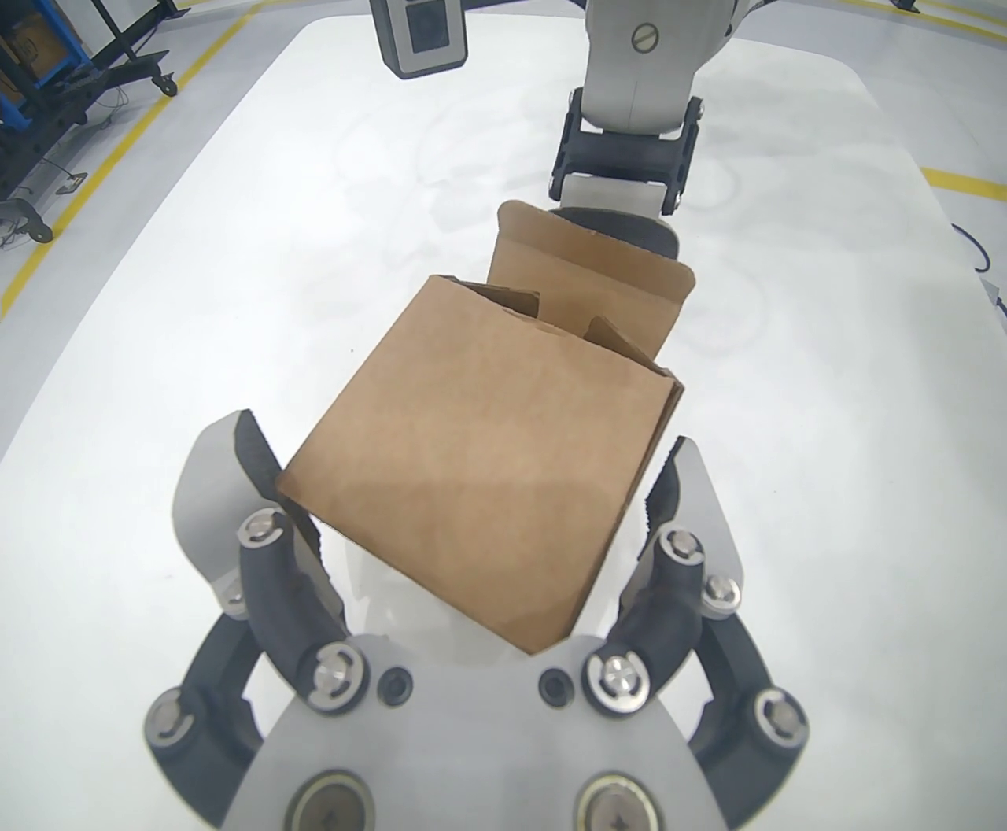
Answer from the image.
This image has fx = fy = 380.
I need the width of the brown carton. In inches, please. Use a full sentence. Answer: A grasp on the brown carton requires a jaw opening of about 3.2 inches.
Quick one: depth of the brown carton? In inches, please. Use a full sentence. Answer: The brown carton has a depth from the camera of 4.0 inches.
